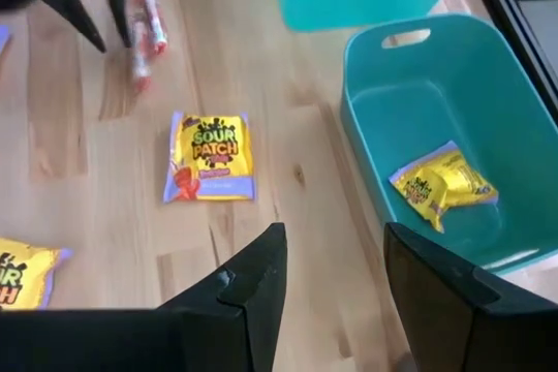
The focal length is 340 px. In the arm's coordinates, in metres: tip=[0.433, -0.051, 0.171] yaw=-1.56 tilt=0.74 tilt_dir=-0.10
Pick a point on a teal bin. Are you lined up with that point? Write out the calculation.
Teal bin: at (521, 223)
Going straight down, the gripper lands at: (303, 287)
Error right in the picture ≈ 0.184 m
Error up in the picture ≈ 0.052 m
Picture right, in the arm's axes = (cos(yaw), sin(yaw)) = (cos(-1.56), sin(-1.56)) = (0.011, -1.000)
Picture up, in the arm's axes = (-sin(yaw), cos(yaw)) = (1.000, 0.011)
Move = error right * picture right + error up * picture up = 0.184 * (0.011, -1.000) + 0.052 * (1.000, 0.011) = (0.054, -0.183) m
Goal = tip + move = (0.433, -0.051) + (0.054, -0.183) = (0.487, -0.234) m
Distance to move = sqrt(0.054^2 + (-0.183)^2) = 0.191 m
Lined up (within 0.02 m)? 0.191 >= 0.02, so no
